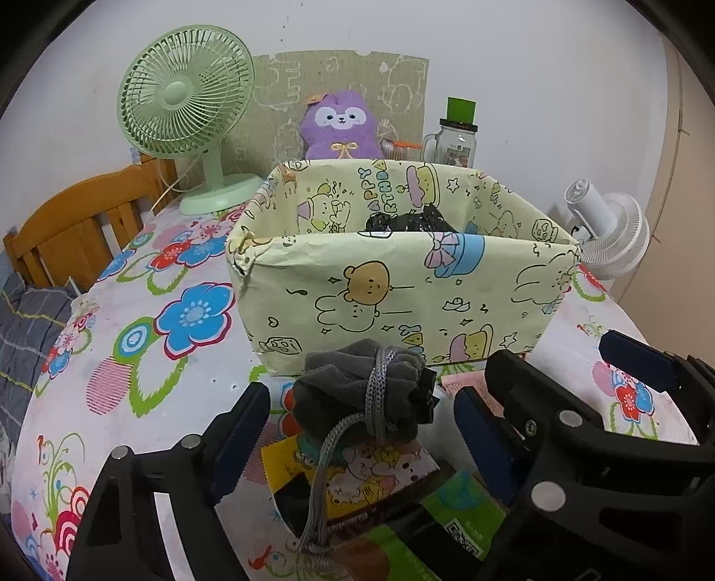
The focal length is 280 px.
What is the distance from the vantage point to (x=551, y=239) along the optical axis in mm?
145

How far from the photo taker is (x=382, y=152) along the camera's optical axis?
0.462 metres

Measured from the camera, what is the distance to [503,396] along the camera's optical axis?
0.086 metres

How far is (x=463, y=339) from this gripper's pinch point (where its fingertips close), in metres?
0.070

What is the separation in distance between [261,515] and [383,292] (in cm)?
13.0

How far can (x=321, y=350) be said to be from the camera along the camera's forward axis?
14.7cm

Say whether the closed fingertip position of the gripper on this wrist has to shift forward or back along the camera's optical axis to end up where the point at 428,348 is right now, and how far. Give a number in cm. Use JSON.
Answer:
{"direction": "forward", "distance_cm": 2.8}

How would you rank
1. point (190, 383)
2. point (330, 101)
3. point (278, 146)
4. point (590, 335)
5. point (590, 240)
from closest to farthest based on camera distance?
1. point (190, 383)
2. point (590, 335)
3. point (330, 101)
4. point (278, 146)
5. point (590, 240)

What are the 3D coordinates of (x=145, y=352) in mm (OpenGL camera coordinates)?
(-180, -34, -176)

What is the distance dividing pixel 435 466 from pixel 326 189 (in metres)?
0.225

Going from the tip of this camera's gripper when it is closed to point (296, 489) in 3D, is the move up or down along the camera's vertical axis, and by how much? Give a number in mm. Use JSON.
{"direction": "down", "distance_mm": 43}

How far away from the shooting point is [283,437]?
0.465ft

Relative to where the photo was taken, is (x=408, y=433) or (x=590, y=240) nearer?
(x=408, y=433)

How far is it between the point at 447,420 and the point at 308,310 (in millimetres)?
98

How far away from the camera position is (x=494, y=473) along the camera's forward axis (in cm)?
6.5

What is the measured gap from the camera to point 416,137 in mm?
511

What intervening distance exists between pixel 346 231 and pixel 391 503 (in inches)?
8.87

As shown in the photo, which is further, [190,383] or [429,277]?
[190,383]

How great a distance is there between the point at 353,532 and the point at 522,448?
80mm

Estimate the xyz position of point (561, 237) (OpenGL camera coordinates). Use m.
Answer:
(0.128, 0.048, -0.137)

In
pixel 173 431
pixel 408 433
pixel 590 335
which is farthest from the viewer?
pixel 590 335

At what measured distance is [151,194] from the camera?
447 mm

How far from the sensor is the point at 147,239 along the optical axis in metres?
0.326

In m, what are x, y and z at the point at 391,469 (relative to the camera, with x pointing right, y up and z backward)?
(0.014, -0.071, -0.110)

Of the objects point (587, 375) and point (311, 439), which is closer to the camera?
point (311, 439)

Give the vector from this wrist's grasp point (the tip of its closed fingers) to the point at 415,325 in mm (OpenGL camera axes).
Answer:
(29, 28, -11)

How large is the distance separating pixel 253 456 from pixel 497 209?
255 millimetres
